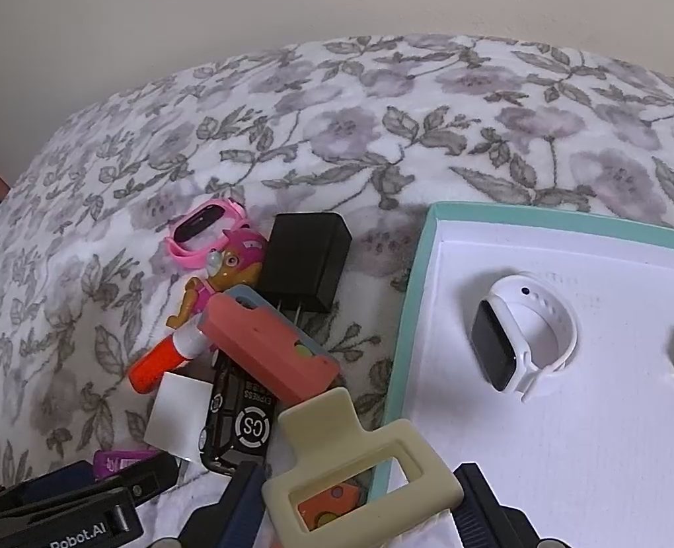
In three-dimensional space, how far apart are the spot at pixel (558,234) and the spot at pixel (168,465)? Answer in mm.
238 mm
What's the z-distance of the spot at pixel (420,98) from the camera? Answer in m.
0.321 m
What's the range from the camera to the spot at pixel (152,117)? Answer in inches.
18.7 in
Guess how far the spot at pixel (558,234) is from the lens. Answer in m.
0.198 m
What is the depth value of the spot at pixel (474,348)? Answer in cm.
18.9 cm
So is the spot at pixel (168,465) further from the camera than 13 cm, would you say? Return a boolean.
True
